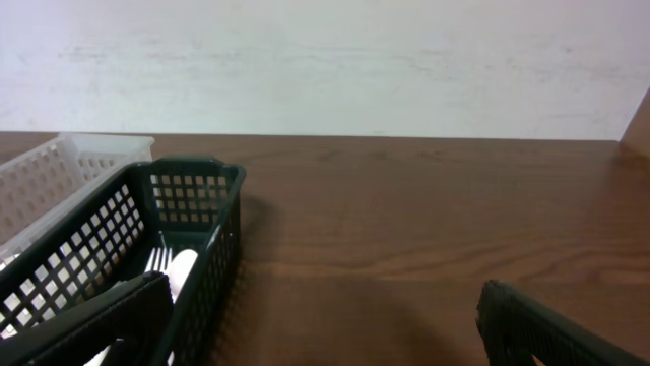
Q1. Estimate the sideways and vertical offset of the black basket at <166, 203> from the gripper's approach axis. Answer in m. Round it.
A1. left 0.17 m, down 0.10 m

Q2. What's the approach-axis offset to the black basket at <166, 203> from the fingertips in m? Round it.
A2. 0.24 m

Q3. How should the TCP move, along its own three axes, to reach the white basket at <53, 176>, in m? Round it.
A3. left 0.30 m, down 0.07 m, forward 0.26 m

